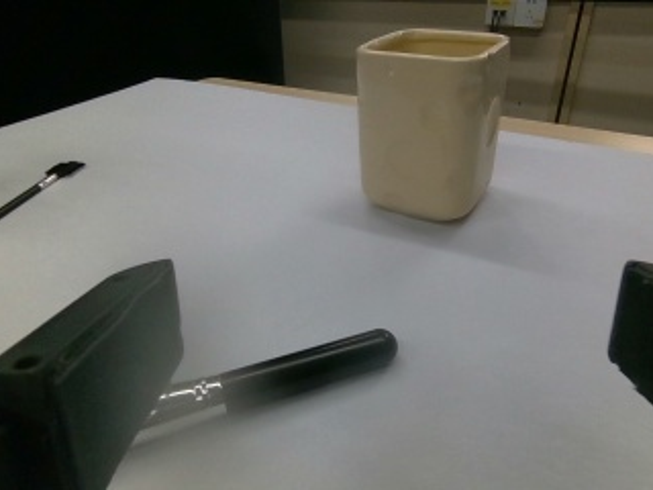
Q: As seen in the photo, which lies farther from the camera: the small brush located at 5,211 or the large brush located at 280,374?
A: That's the small brush.
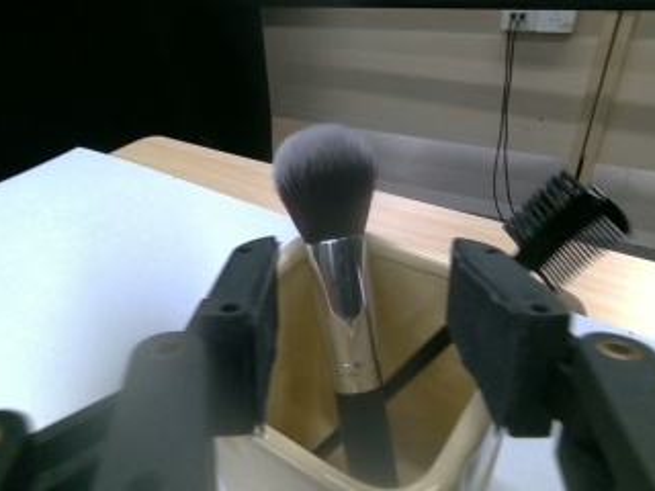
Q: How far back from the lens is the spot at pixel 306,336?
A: Approximately 18 centimetres.
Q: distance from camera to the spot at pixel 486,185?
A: Depth: 146 centimetres.
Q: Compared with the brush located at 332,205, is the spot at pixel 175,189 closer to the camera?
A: No
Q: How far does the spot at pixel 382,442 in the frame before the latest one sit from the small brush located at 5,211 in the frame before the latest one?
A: Estimated: 35 centimetres.
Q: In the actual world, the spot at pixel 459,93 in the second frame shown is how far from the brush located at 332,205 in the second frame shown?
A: approx 133 centimetres
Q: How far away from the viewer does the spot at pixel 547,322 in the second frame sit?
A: Close to 7 centimetres.
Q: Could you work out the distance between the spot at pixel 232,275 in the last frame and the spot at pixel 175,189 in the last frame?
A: That's roughly 38 centimetres.
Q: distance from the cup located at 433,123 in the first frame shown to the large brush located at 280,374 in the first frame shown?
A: That's roughly 16 centimetres.
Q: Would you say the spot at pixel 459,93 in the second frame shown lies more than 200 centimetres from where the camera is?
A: No
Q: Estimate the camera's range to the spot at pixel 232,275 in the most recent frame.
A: The spot at pixel 232,275 in the most recent frame sits about 9 centimetres away.
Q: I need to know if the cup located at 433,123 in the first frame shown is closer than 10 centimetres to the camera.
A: No
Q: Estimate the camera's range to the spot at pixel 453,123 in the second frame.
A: I'd say 139 centimetres.
